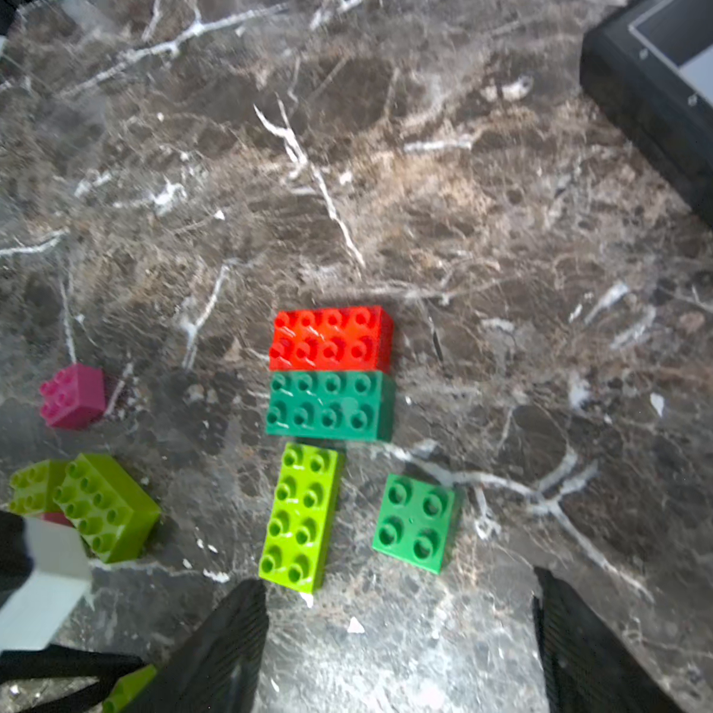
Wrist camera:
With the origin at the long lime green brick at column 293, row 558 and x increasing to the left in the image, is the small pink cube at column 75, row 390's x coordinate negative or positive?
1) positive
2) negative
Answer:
1)
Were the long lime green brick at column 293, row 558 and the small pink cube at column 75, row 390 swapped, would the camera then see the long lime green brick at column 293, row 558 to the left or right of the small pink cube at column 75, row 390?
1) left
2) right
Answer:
1)
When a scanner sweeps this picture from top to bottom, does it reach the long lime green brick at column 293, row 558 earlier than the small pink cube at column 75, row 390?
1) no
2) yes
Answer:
1)
